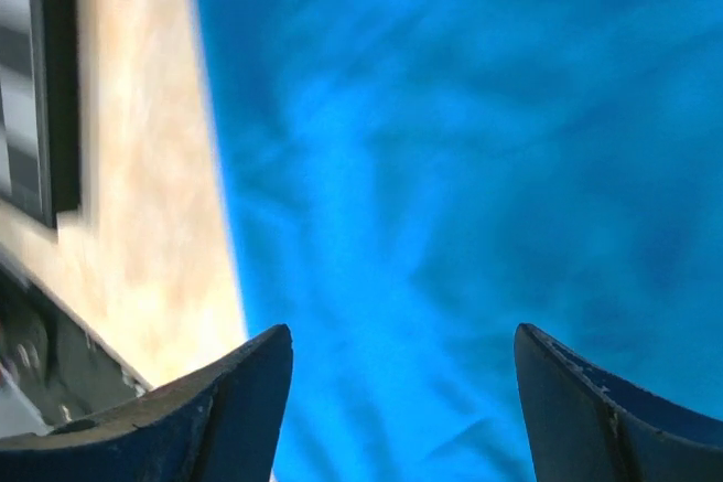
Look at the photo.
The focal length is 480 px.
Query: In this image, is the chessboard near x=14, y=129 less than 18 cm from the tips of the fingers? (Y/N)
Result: N
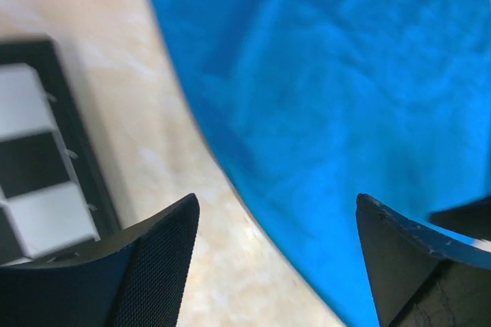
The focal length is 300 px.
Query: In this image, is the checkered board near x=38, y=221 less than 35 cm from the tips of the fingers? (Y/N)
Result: Y
